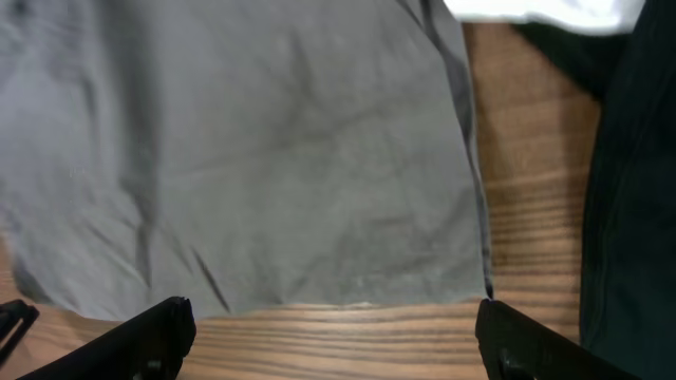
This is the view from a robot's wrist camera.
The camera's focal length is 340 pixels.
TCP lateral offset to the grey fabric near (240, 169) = 6cm to the left
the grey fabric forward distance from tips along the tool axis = 12cm
